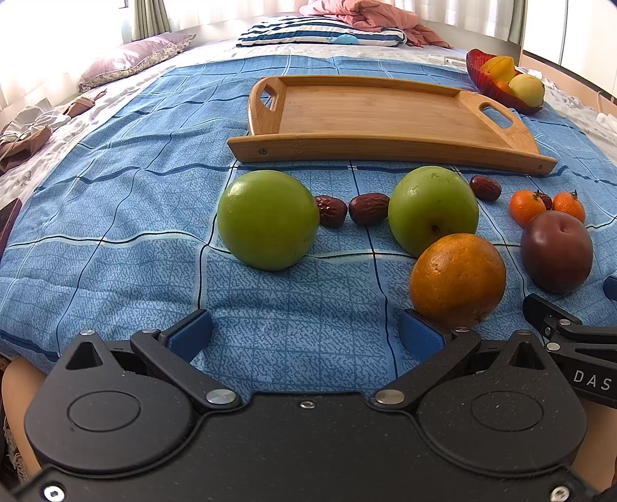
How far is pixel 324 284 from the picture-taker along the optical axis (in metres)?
0.16

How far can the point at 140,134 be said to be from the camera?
1.128 ft

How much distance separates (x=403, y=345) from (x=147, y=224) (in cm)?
19.0

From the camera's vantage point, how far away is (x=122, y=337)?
13.6 centimetres

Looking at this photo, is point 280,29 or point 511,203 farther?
point 280,29

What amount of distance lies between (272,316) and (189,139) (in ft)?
0.86

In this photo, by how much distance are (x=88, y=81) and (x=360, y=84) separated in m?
1.31

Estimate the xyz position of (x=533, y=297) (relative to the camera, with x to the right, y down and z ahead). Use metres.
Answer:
(0.134, 0.032, 0.129)

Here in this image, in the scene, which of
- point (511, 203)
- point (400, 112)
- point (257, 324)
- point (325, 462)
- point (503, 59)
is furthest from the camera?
point (503, 59)

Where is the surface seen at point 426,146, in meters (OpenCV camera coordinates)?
(0.114, -0.093, 0.247)

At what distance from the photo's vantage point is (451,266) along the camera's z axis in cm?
12.2

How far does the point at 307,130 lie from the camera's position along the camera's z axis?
0.30m

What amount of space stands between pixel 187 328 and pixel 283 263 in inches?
2.60

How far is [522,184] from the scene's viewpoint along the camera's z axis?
0.24m

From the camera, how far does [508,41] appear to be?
3.909ft

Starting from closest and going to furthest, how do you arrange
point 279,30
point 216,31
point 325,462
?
point 325,462, point 279,30, point 216,31

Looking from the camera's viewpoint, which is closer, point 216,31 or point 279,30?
point 279,30

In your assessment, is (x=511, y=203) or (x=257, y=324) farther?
(x=511, y=203)

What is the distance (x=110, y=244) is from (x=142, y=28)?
167.9 centimetres

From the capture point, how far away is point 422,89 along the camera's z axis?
420mm

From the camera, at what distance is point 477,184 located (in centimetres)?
21.9

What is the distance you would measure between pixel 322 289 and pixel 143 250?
126mm

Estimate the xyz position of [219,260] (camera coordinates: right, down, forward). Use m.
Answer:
(-0.052, 0.010, 0.166)
